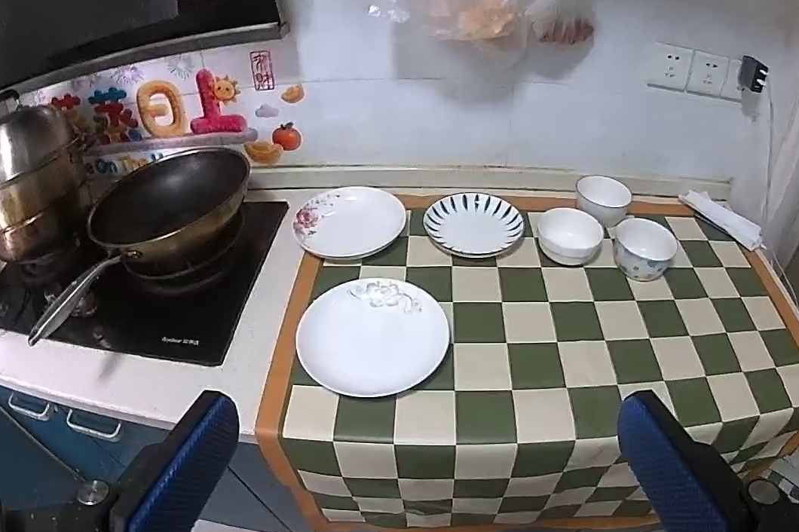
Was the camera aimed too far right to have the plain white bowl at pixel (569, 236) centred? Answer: no
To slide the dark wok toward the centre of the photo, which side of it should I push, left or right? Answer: left
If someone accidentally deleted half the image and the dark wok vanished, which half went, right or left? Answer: left
